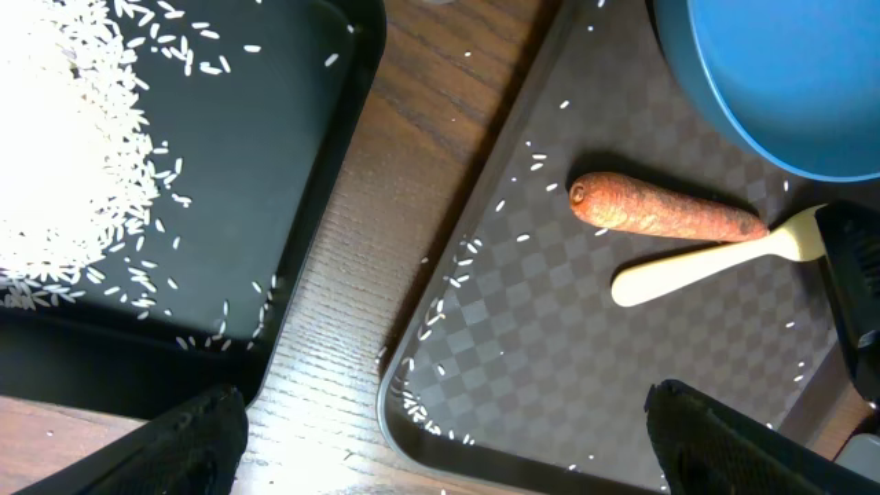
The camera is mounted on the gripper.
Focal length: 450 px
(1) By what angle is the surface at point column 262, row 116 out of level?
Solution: 1 deg
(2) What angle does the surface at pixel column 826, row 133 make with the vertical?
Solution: 35 deg
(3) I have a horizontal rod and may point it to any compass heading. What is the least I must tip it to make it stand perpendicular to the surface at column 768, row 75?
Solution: 79 deg
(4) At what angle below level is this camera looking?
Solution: 69 deg
